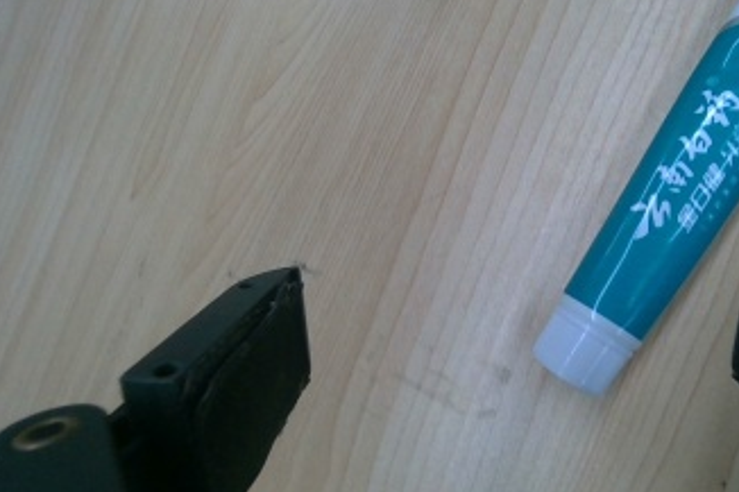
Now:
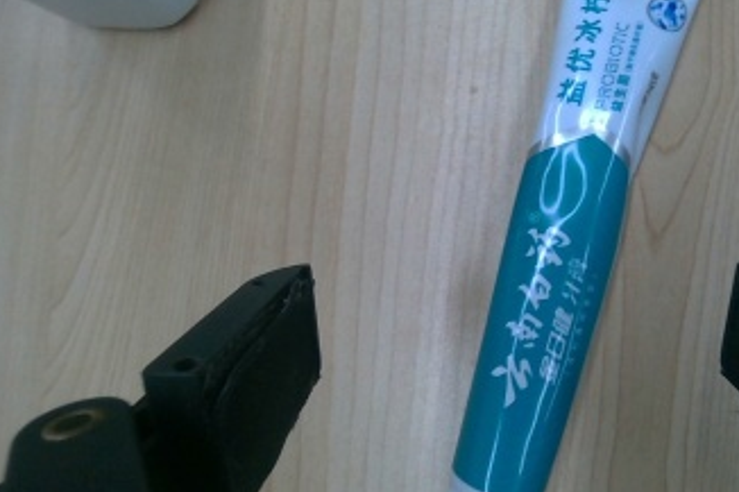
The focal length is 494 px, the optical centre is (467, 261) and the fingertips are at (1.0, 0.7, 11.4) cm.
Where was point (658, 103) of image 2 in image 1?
out of view
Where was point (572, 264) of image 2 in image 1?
[738, 127]
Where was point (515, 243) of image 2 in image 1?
[687, 101]
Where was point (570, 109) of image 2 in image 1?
out of view
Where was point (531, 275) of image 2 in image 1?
[694, 130]
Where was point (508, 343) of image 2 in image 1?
[655, 184]
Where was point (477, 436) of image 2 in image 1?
[600, 260]
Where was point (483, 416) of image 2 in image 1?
[612, 243]
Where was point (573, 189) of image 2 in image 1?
out of view
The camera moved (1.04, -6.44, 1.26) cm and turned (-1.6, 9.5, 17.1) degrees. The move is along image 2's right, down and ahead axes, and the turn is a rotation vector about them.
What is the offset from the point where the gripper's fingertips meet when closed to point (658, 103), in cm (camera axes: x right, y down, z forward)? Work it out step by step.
Match in image 1: out of view, so can't triangulate
Depth by eye ~ 15.5 cm
Right of the camera = (x - centre x) * depth / focal length = (658 - 467) * 15.5 / 494 = 6.0 cm
Down from the camera = (y - centre y) * depth / focal length = (103 - 261) * 15.5 / 494 = -5.0 cm
Offset = (right, down, depth) - fingertips = (6.0, -5.0, 15.5) - (1.0, 0.7, 11.4) = (5.0, -5.7, 4.1) cm
Is that point where the fingertips would close? no
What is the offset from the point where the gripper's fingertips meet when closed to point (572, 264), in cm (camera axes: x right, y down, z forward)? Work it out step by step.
Match in image 1: (738, 127)
Lens distortion: small
Corrected for the turn = (738, 127) rotated by (1.6, -9.5, -17.1) degrees = (594, 63)
Parallax in y = 63 - 264 = -201 px
Pixels from centre = 63 - 261 = -198 px
Depth = (focal length * move down - pixels from centre * move ahead) / parallax = (494 * (-6.44) - (-198) * 1.26) / (-201) = (-3181.36 - (-249.48)) / (-201) = -2931.88 / (-201) = 14.6 cm
Right of the camera = (x - centre x) * depth / focal length = (572 - 467) * 14.6 / 494 = 3.1 cm
Down from the camera = (y - centre y) * depth / focal length = (264 - 261) * 14.6 / 494 = 0.1 cm
Offset = (right, down, depth) - fingertips = (3.1, 0.1, 14.6) - (1.0, 0.7, 11.4) = (2.1, -0.6, 3.2) cm
Is that point where the fingertips would close? no
